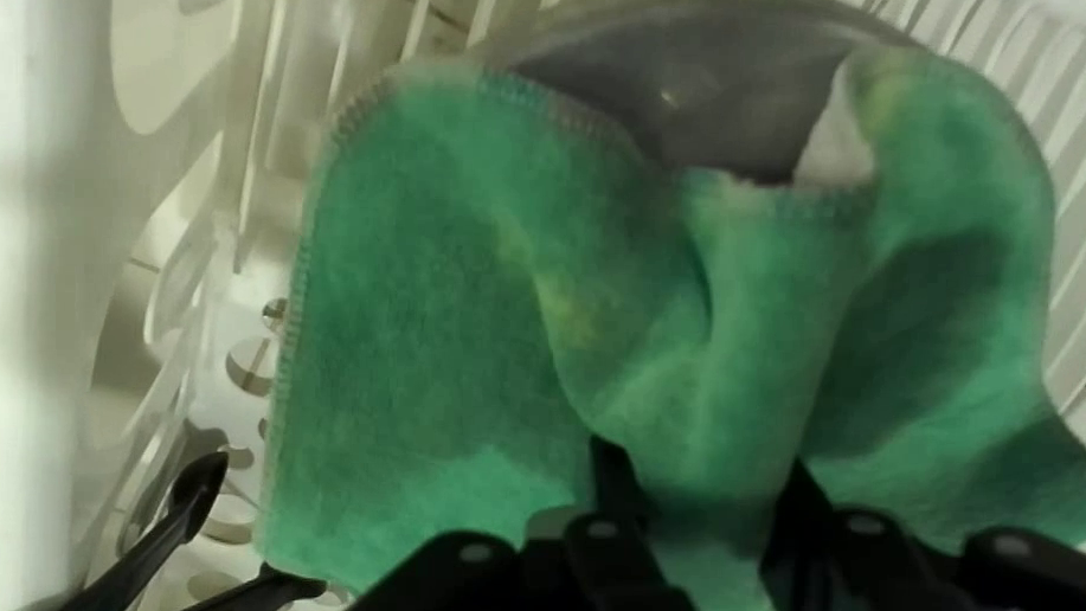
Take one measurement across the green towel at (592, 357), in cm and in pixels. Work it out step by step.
Real span ≈ 13.3 cm
Edges: (278, 369), (1041, 341)
Span in the image = √((1041 − 278)² + (369 − 341)²) = 764 px
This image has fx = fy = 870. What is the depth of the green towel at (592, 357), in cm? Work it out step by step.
Depth = focal length × real span / span in the image = 870 × 13.3 / 764 = 15.1 cm
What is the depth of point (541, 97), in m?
0.127
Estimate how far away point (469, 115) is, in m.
0.129
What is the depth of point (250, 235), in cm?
26.5
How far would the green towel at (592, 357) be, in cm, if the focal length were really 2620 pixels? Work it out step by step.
Depth = focal length × real span / span in the image = 2620 × 13.3 / 764 = 45.6 cm
